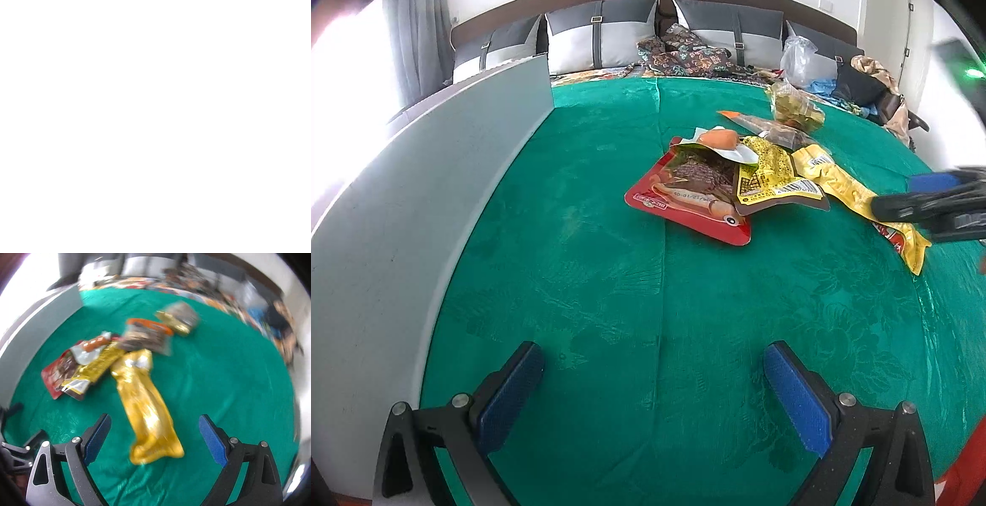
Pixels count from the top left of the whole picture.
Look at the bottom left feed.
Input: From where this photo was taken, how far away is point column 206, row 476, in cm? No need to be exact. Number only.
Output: 12
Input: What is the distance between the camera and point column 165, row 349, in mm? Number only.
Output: 228
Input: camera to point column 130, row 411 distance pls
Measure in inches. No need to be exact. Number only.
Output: 5
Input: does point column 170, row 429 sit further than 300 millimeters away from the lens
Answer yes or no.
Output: no
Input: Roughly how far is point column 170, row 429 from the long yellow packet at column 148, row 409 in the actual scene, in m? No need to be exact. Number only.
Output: 0.04
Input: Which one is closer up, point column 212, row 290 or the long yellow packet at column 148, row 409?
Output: long yellow packet at column 148, row 409
